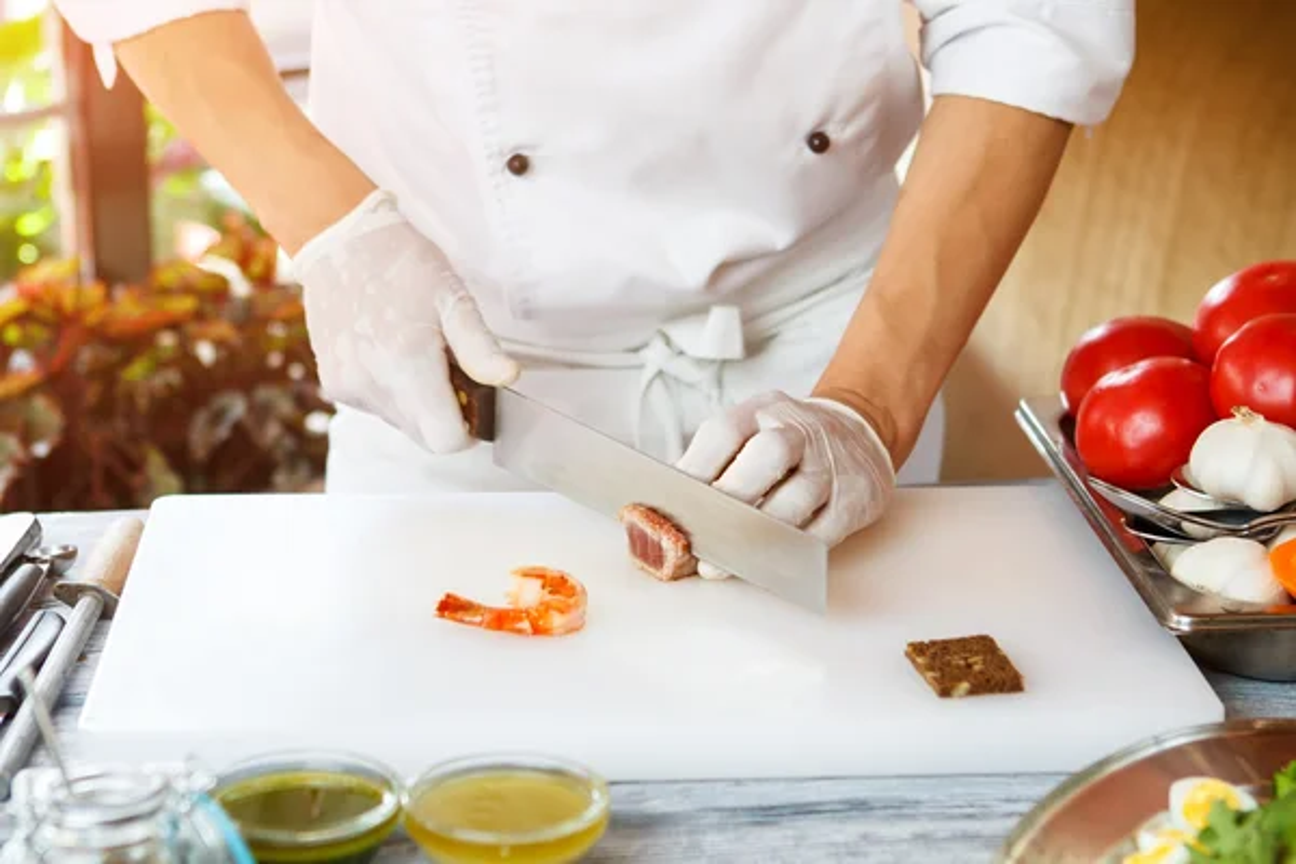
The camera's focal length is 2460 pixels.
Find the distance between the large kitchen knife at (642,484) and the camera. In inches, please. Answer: Close to 48.4 in.
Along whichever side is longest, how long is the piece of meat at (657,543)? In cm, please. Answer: Around 4.6 cm long.
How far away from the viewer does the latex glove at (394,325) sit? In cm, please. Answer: 130.1 cm.
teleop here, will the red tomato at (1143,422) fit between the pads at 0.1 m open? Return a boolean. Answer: True
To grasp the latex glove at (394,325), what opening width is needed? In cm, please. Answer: Looks like 8.8 cm.
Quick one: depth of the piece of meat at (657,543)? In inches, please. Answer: Its depth is about 47.6 in.
